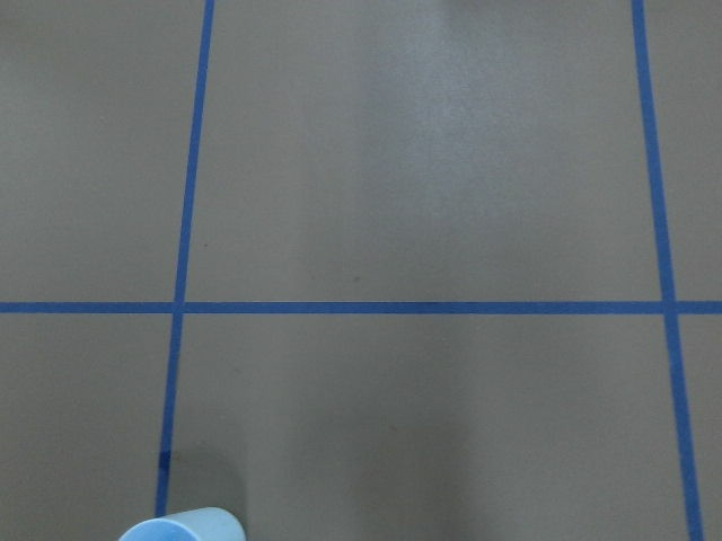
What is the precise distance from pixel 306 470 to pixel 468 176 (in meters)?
0.277

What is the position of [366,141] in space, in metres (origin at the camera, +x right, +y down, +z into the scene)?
(0.004, -0.114, 0.466)

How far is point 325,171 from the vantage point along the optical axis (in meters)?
0.466

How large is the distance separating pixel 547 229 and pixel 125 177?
38.8cm

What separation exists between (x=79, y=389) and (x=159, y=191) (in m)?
0.192

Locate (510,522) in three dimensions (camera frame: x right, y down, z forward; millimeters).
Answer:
(111, 189, 386)

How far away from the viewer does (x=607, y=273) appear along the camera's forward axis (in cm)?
41.1

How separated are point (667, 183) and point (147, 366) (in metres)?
0.461

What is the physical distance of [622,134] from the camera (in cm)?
43.2

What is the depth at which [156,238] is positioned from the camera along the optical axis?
18.83 inches

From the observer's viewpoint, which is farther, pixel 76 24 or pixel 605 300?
pixel 76 24

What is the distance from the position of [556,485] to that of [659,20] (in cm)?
39.6

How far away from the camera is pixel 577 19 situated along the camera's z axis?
459 millimetres

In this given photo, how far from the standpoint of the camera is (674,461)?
377mm

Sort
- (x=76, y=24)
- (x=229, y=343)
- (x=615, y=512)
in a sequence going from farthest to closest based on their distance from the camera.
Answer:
(x=76, y=24), (x=229, y=343), (x=615, y=512)

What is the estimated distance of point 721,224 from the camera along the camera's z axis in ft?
1.331

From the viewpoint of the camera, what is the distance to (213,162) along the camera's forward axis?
1.592 ft

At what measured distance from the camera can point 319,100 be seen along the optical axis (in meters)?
0.481

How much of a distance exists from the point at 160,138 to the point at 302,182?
0.152m

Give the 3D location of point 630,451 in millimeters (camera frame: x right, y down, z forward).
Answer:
(198, 135, 383)

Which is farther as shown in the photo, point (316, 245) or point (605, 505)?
point (316, 245)

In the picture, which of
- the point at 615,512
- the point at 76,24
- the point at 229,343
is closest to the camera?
the point at 615,512
